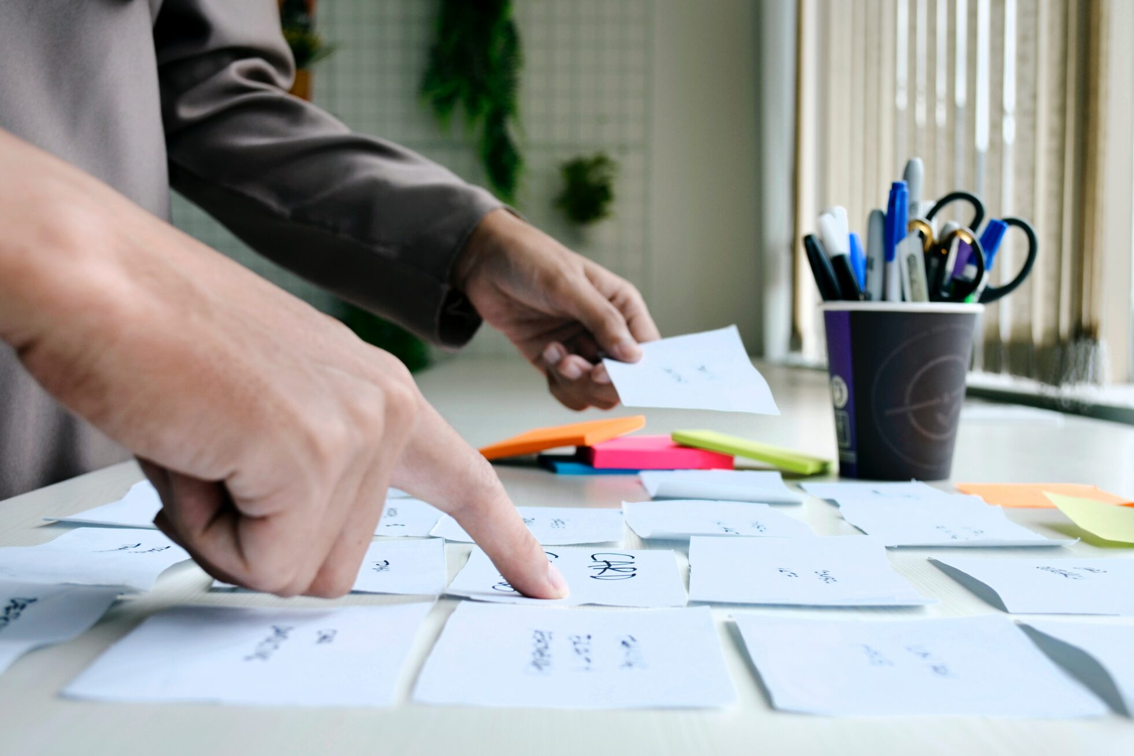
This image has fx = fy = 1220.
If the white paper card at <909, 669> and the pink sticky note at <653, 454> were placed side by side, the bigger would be the white paper card.
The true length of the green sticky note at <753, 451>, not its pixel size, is eight centimetres.
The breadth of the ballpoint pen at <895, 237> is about one centimetre.
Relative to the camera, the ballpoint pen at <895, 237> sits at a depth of sixty centimetres.
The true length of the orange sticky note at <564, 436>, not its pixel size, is nine centimetres.
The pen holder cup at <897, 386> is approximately eight centimetres in width.
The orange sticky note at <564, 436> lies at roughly sixty-two centimetres from the camera.
